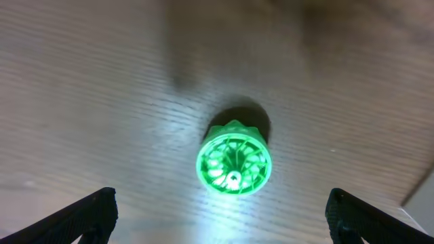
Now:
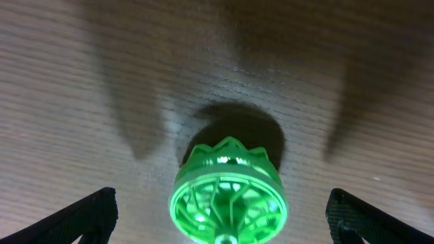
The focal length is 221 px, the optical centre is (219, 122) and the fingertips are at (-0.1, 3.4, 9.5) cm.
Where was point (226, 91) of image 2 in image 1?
[232, 89]
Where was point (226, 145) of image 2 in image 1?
[232, 123]
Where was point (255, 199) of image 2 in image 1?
[251, 152]
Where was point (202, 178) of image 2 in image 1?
[218, 138]
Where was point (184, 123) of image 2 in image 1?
[205, 111]
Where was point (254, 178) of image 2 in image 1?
[250, 137]
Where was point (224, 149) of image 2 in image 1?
[231, 124]
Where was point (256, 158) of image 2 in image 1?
[251, 130]
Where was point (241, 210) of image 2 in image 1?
[243, 160]
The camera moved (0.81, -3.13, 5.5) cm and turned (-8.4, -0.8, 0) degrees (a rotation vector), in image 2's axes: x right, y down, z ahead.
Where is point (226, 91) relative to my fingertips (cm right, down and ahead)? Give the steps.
In image 1: (232, 89)
Lens distortion: small
Without the rotation = (232, 89) rotated by (8.4, 0.8, 0) degrees = (236, 55)
Parallax in y = 55 - 91 = -36 px
Pixels from centre = 55 - 122 = -67 px
Depth = (focal length * move down - pixels from centre * move ahead) / parallax = (221 * (-3.13) - (-67) * 5.5) / (-36) = (-691.73 - (-368.5)) / (-36) = -323.23 / (-36) = 9.0 cm
Right of the camera = (x - centre x) * depth / focal length = (226 - 219) * 9.0 / 221 = 0.3 cm
Down from the camera = (y - centre y) * depth / focal length = (91 - 122) * 9.0 / 221 = -1.3 cm
Offset = (right, down, depth) - fingertips = (0.3, -1.3, 9.0) - (-0.1, 3.4, 9.5) = (0.4, -4.7, -0.5) cm
Between the fingers? no
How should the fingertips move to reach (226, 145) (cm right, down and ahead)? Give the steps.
In image 1: (232, 123)
Lens distortion: small
Without the rotation = (232, 123) rotated by (8.4, 0.8, 0) degrees = (235, 90)
Parallax in y = 90 - 145 = -55 px
Pixels from centre = 90 - 122 = -32 px
Depth = (focal length * move down - pixels from centre * move ahead) / parallax = (221 * (-3.13) - (-32) * 5.5) / (-55) = (-691.73 - (-176)) / (-55) = -515.73 / (-55) = 9.4 cm
Right of the camera = (x - centre x) * depth / focal length = (226 - 219) * 9.4 / 221 = 0.3 cm
Down from the camera = (y - centre y) * depth / focal length = (145 - 122) * 9.4 / 221 = 1.0 cm
Offset = (right, down, depth) - fingertips = (0.3, 1.0, 9.4) - (-0.1, 3.4, 9.5) = (0.4, -2.4, -0.1) cm
Between the fingers? no
